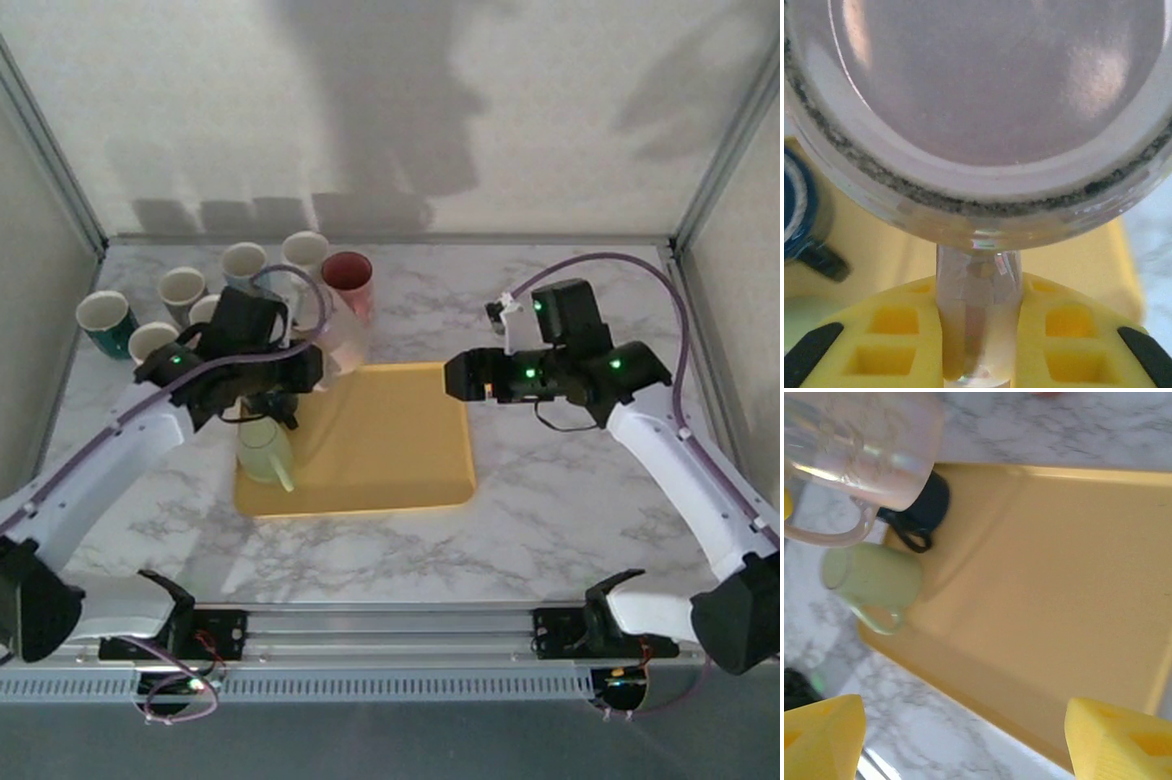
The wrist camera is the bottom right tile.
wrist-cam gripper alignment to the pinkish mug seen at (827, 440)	left: 82 millimetres / up: 73 millimetres
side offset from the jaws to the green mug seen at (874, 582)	left: 105 millimetres
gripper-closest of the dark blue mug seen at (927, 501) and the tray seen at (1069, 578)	the tray
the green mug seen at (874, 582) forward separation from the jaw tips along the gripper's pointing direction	266 millimetres
